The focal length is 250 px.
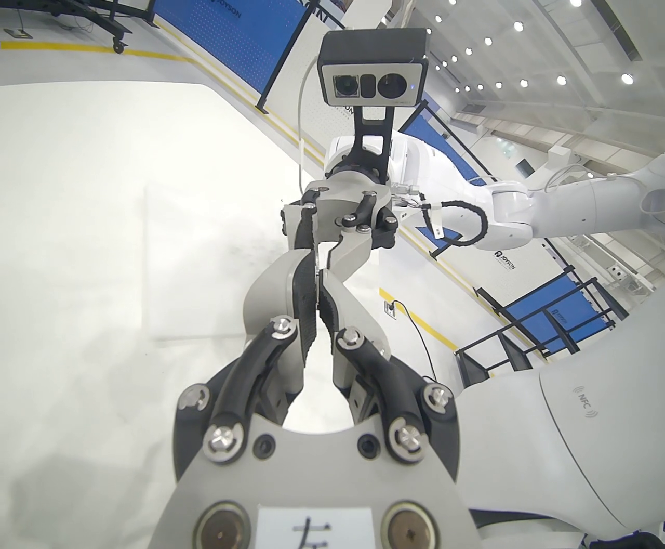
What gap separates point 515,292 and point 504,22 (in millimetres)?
5000

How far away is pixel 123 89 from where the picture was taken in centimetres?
37.0

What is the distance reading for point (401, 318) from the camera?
220.4 cm

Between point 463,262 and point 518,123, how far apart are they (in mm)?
4741

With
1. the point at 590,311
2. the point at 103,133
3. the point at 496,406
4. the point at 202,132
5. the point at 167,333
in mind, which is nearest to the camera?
the point at 167,333

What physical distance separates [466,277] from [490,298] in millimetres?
625

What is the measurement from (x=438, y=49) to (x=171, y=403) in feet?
28.25

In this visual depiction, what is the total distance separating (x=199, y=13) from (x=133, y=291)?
3633 mm

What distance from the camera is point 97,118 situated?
0.995 feet

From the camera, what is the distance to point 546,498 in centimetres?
26.5

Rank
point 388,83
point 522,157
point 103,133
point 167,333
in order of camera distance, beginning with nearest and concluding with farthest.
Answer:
point 388,83
point 167,333
point 103,133
point 522,157

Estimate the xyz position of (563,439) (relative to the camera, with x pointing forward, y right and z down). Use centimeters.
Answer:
(27.2, 28.9, 19.7)

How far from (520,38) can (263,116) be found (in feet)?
18.15

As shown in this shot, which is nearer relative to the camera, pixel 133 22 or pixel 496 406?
pixel 496 406

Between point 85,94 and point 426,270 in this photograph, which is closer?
point 85,94

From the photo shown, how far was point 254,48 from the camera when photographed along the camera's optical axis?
2.50m

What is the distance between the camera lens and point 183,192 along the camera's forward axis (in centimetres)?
32.6

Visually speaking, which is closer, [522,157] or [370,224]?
[370,224]

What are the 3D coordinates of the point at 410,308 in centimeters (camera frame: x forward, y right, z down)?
(242.1, 83.7, 31.3)

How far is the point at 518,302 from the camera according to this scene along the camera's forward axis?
156.28 inches

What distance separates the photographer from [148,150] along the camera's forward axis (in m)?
0.33

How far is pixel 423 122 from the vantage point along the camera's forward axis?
2716mm

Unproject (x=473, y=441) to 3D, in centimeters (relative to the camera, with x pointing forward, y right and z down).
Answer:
(35.6, 22.2, 24.7)
